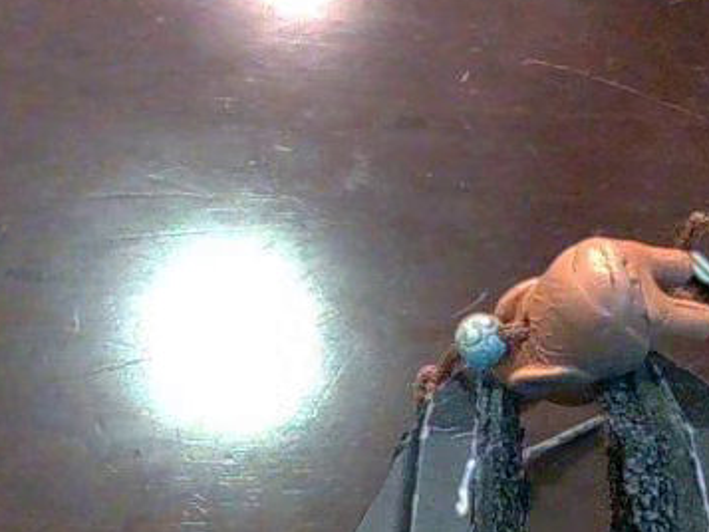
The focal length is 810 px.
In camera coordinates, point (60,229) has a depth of 20.0 cm.
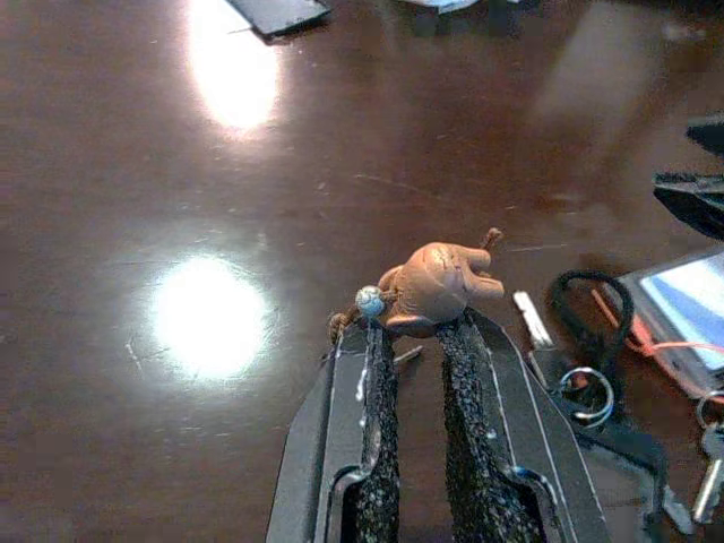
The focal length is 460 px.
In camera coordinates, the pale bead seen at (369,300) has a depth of 9.5 cm.
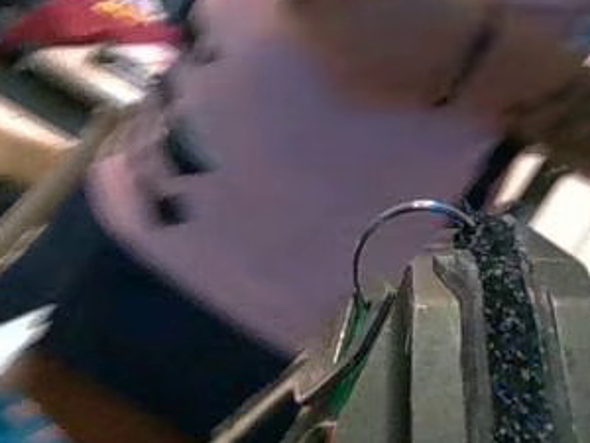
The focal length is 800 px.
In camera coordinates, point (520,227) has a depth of 9.3 cm.
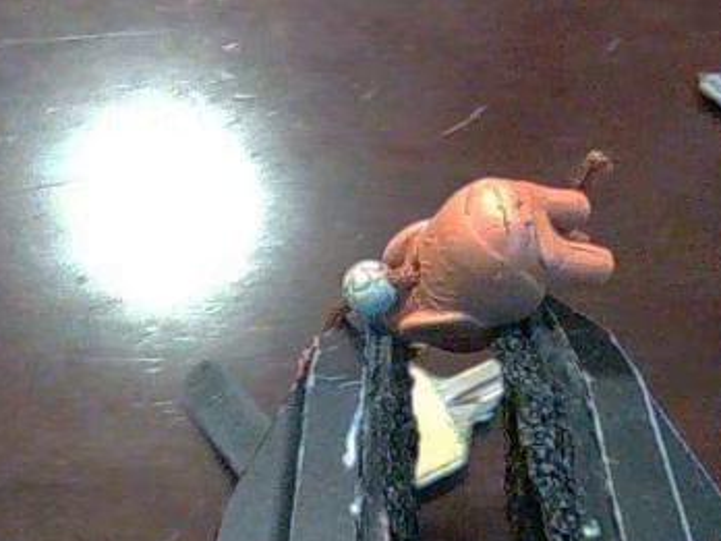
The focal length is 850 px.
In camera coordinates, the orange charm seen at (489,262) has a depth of 8.5 cm.
